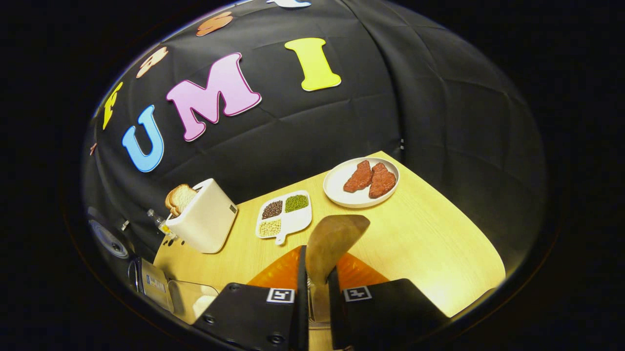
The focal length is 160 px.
Say how far the spot at pixel [367, 98] is from the spot at pixel [364, 163]. Report lengths in centimeters. Roughly is fine. Number only. -> 37
Give me the range from the camera to the spot at pixel [348, 105]. Report lengths in centimeters. Roughly is fine. Number only. -> 56
Need depth of the spot at pixel [378, 204] from the camera. Report lengths in centimeters. Roughly is fine. Number only. -> 32
Of the spot at pixel [315, 277] and the spot at pixel [364, 163], which lies nearer to the camera? -> spot at pixel [315, 277]
Find which of the spot at pixel [367, 98] and the spot at pixel [399, 281] lies farther from the camera. -> spot at pixel [367, 98]
How far is the spot at pixel [333, 96] located from the spot at pixel [399, 281] (centimeters)? Roughly is fine. Number only. -> 64
So how far away from us is the spot at pixel [333, 96] in this picture (centimeters)? Roughly is fine. Number only. -> 53
Measure the straight-line distance from the spot at pixel [348, 105] to the spot at pixel [315, 277]. Report lengths in centimeters. Roughly is fine. Number only. -> 65
